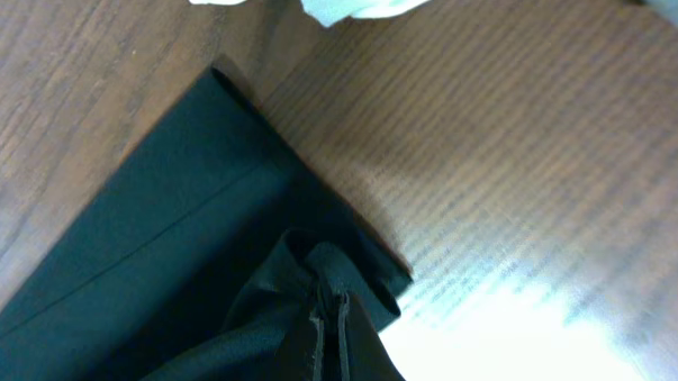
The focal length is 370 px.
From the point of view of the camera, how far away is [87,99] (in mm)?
173

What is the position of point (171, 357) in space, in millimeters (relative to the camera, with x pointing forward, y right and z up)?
(187, -87, -87)

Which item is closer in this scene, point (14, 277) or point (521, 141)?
point (521, 141)

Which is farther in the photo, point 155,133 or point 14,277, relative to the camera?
point 14,277

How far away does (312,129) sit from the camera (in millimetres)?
158

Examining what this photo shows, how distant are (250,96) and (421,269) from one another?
106 millimetres

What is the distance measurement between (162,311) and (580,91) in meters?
0.211

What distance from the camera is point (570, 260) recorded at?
0.484ft

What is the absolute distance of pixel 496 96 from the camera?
14.4cm

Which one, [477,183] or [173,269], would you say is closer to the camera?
[477,183]

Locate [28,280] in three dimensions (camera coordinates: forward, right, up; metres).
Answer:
(0.194, -0.169, -0.049)

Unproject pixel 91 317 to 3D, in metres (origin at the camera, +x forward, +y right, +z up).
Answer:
(0.190, -0.132, -0.068)

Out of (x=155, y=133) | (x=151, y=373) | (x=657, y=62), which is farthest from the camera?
(x=151, y=373)

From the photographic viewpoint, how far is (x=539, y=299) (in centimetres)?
15.2

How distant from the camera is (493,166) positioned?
14.8 cm

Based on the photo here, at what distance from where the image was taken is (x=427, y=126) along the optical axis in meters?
0.150

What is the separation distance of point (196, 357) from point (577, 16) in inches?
8.86

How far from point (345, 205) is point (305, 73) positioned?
0.193 ft

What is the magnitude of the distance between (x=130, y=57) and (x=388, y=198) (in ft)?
0.443

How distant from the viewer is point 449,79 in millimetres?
146

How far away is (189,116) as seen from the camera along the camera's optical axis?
16.5 centimetres

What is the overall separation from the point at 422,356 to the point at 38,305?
0.670 ft

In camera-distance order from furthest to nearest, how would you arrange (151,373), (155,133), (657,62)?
(151,373) → (155,133) → (657,62)
